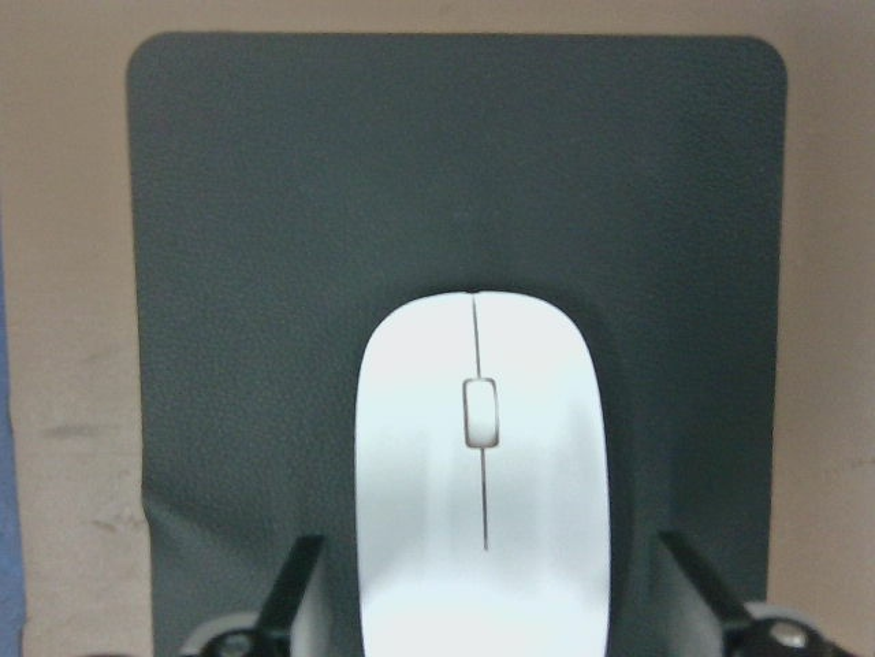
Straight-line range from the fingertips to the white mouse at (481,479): 0.03 m.
